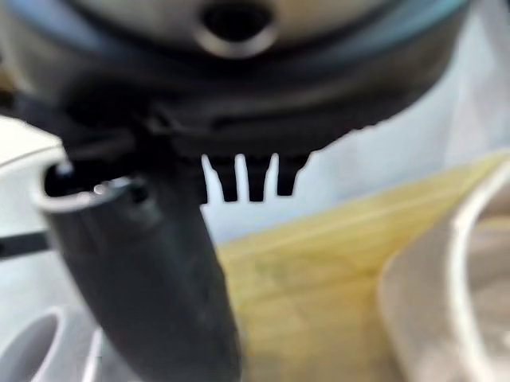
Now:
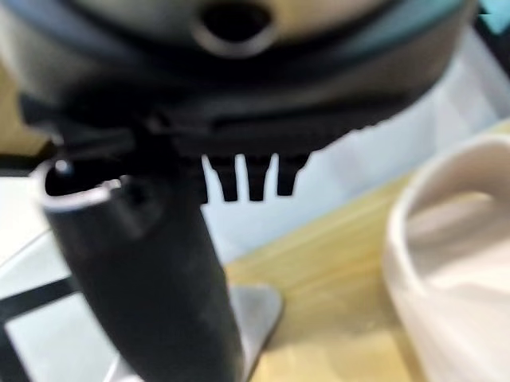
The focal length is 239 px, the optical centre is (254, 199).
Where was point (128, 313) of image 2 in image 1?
on the gripper
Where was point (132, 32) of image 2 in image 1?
on the gripper
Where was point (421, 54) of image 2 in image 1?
on the gripper
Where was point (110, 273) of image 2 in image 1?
on the gripper
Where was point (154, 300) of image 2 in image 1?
on the gripper
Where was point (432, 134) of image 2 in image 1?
[446, 138]
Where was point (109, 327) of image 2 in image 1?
on the gripper
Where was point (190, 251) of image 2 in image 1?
on the gripper
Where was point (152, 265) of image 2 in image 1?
on the gripper
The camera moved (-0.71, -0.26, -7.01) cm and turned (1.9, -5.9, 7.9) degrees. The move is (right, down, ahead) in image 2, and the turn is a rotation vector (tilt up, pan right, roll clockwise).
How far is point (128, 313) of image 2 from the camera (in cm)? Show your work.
Match in image 1: it moves with the camera, so can't triangulate
Estimated depth ~ 7.2 cm
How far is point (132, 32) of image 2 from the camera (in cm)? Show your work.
Match in image 1: it moves with the camera, so can't triangulate
Estimated depth ~ 4.1 cm
